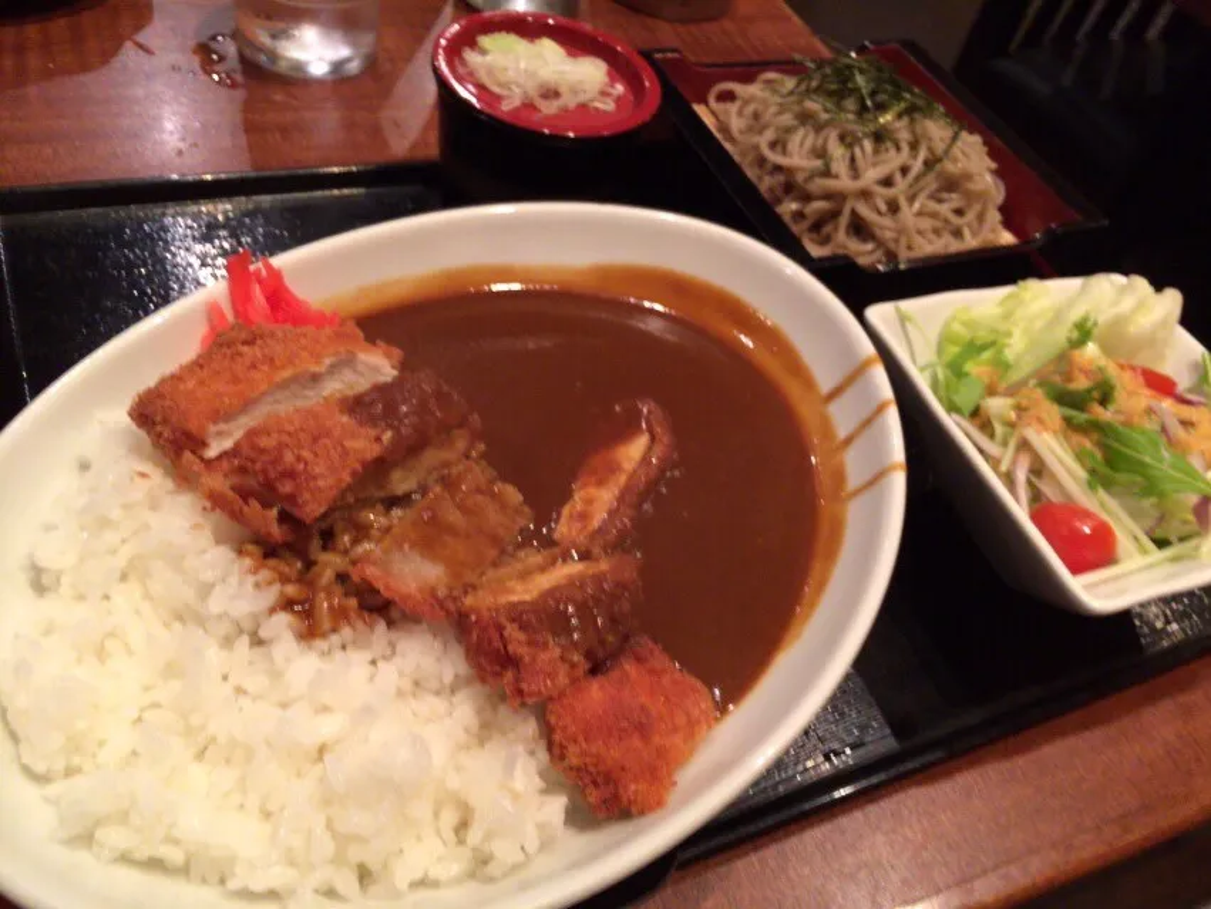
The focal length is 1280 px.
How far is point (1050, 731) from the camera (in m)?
0.396
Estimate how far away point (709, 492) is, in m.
0.398
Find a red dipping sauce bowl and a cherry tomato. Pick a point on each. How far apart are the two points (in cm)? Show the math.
Red dipping sauce bowl: at (530, 131), depth ≈ 45.6 cm
Cherry tomato: at (1076, 535), depth ≈ 40.4 cm
Difference in the image plane ≈ 22.6 cm
Depth difference = 45.6 − 40.4 = 5.2 cm
Total distance = √(difference in the image plane² + depth difference²) = √(22.6² + 5.2²) = 23.2 cm
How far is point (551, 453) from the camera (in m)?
0.400
